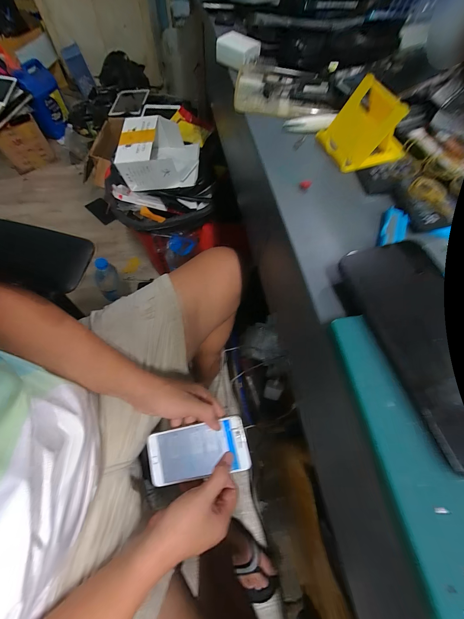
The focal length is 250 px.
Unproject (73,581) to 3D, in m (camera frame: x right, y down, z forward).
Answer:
(-0.183, 0.313, 0.286)

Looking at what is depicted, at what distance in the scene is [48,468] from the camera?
24.7 cm

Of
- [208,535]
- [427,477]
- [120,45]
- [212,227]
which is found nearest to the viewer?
[427,477]

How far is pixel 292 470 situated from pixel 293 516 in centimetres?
11.3

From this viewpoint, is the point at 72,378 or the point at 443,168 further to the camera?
the point at 72,378

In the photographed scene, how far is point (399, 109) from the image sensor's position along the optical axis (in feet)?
0.777

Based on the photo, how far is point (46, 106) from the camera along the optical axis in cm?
125.9

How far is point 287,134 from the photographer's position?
30.1 cm

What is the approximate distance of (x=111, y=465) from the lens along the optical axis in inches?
13.96

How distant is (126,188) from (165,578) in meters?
0.835

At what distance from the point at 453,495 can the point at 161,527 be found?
0.304 meters

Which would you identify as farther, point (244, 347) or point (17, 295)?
point (244, 347)

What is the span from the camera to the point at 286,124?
304mm

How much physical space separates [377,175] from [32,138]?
1.566 m

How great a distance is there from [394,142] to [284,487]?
866mm

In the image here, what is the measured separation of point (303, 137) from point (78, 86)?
1.938m

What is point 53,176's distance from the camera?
1253mm

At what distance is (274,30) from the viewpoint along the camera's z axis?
1.138 feet

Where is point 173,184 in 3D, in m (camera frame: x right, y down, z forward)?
(-0.160, -0.344, 0.683)

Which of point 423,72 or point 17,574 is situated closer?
point 17,574

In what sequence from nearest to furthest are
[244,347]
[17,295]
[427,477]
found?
[427,477] < [17,295] < [244,347]

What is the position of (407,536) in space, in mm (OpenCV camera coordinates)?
(96, 123, 135)

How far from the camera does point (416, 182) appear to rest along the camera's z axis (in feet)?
0.836
